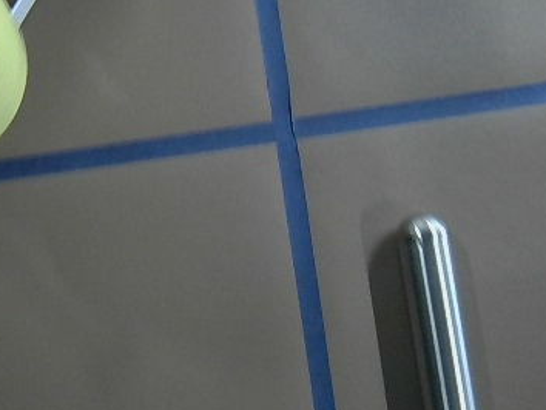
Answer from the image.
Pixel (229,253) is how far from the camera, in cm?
32.4

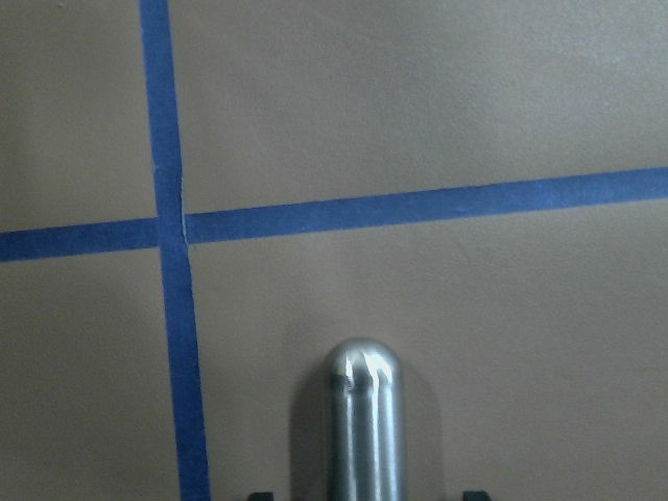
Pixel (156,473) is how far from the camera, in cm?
15.7

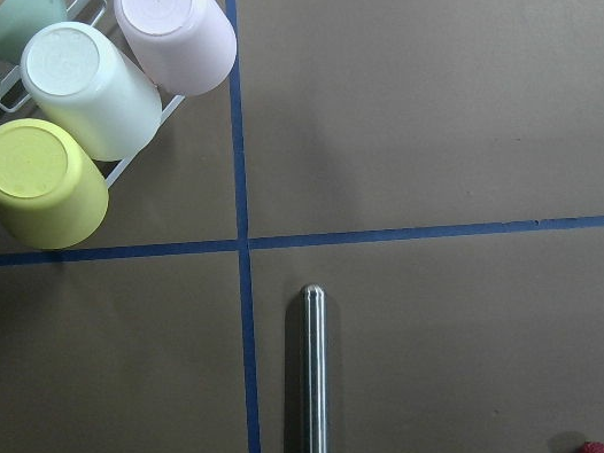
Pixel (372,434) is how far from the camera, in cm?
44.8

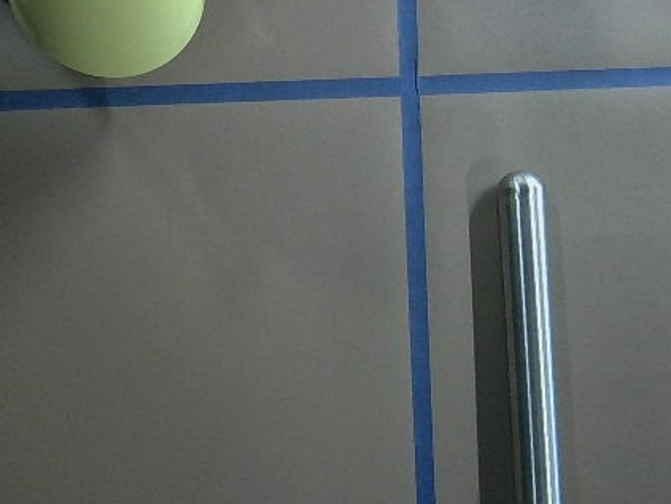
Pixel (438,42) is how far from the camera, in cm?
37.6

